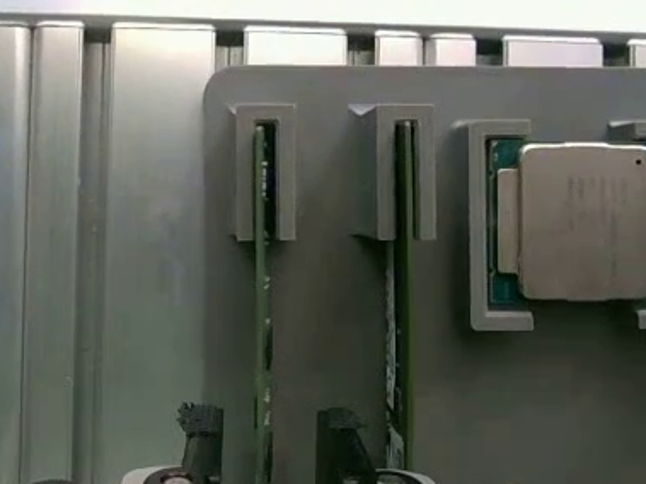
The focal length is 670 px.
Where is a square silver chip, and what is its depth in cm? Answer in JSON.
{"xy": [585, 193], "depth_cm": 18.3}
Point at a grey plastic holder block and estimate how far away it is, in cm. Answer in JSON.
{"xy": [377, 121], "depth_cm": 17.4}
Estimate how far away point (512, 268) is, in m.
0.183
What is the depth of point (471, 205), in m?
0.185
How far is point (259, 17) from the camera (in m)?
0.203
